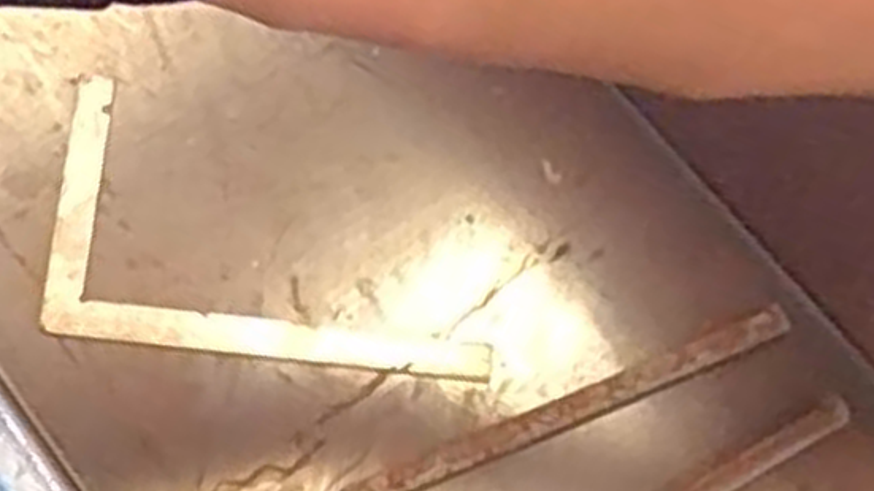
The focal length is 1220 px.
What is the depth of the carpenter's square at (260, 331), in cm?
64.0
